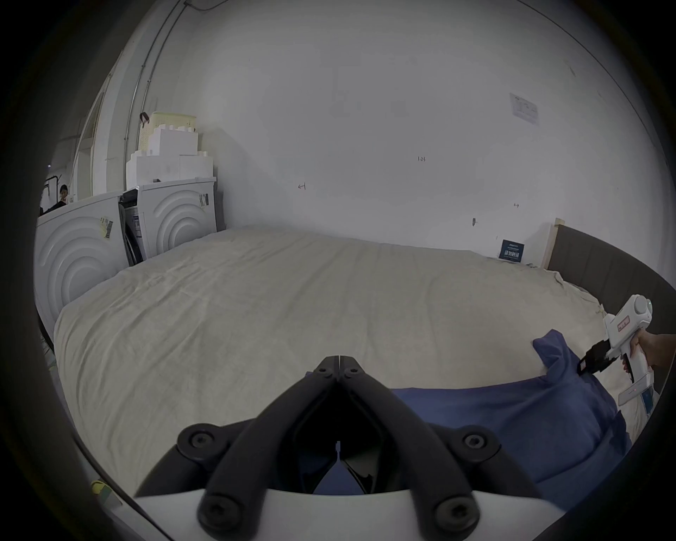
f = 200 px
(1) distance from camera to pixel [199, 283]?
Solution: 46.6 centimeters
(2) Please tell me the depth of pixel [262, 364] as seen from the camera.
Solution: 27.0 centimeters
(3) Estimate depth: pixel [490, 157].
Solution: 74.9 centimeters
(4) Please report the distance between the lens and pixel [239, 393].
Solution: 21.7 centimeters
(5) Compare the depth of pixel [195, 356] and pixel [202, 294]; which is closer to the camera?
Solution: Pixel [195, 356]
